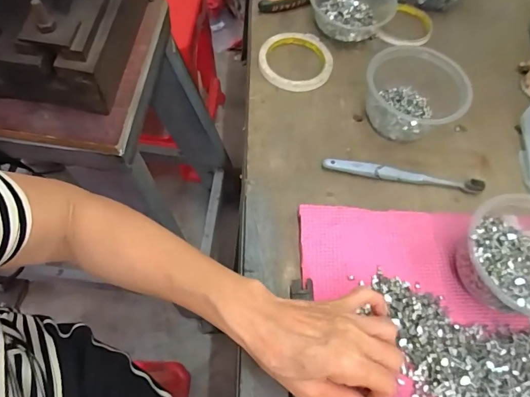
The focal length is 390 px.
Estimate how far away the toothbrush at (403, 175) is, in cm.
44.5
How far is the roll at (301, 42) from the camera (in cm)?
52.2
